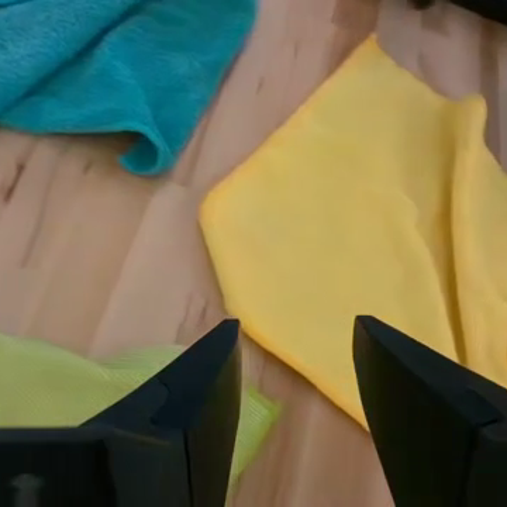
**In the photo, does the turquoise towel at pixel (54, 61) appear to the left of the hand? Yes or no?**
Yes

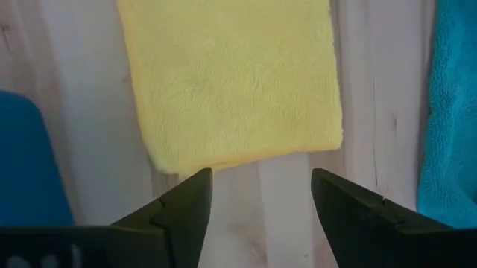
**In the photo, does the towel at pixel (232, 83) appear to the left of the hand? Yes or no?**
Yes

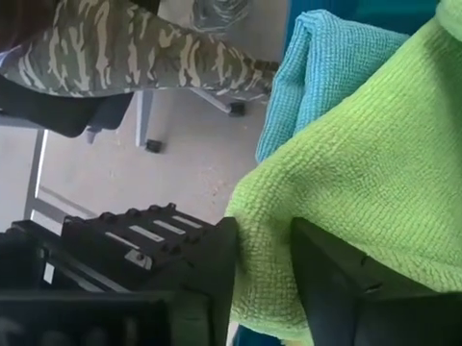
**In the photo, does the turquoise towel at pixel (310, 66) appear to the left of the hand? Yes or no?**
No

